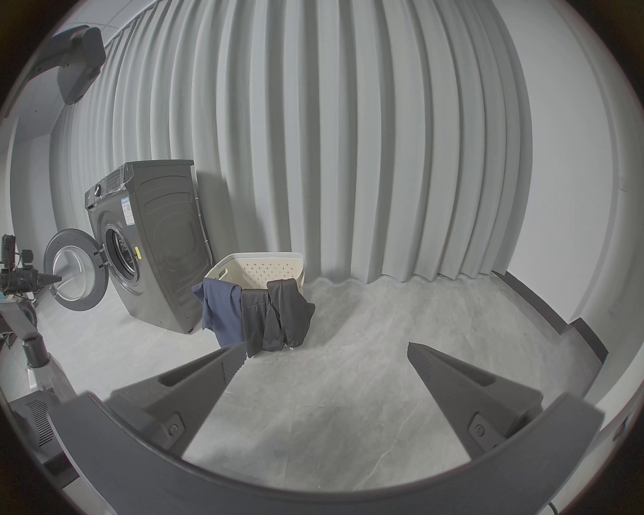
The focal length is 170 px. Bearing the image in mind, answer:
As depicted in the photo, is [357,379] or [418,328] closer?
[357,379]

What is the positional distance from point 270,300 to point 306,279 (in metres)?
0.571

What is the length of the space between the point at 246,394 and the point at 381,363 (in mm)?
550

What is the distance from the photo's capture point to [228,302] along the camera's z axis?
56.4cm

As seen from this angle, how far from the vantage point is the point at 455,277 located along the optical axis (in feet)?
3.673

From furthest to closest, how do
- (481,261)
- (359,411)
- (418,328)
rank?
(481,261) → (418,328) → (359,411)

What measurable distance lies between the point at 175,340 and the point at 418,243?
1559 millimetres

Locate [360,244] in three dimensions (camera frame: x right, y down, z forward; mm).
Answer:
(240, -79, 1086)

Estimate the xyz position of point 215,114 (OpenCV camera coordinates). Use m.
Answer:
(-0.655, -0.875, 0.773)

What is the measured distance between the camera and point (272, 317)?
1.898ft

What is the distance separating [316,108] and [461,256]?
4.349 feet

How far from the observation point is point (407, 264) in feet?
3.551

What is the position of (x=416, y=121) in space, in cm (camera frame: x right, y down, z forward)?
(50.4, -73.1, 72.1)

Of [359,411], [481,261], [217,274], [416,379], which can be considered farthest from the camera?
[481,261]

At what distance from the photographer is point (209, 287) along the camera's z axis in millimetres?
565

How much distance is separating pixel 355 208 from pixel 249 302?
30.80 inches

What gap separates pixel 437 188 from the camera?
0.896m

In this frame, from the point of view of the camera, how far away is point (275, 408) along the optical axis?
480mm

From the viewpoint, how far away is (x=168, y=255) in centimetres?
64.0

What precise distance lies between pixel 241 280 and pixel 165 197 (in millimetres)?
548

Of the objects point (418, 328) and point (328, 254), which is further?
point (328, 254)

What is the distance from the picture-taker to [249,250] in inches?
43.35

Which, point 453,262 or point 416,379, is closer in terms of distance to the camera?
point 416,379
